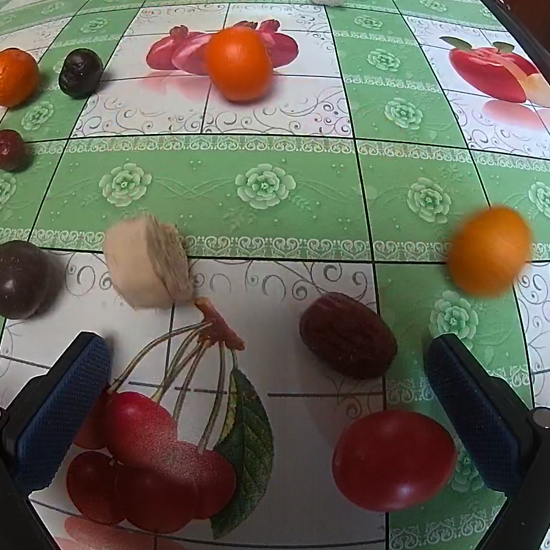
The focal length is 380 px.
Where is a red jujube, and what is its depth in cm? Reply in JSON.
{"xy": [348, 336], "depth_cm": 9.6}
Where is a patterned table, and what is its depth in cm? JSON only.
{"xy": [391, 162], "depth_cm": 15.1}
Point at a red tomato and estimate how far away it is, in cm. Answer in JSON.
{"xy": [394, 460], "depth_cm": 7.6}
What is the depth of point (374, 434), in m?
0.083
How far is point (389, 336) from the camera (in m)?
0.098
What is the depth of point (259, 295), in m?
0.120
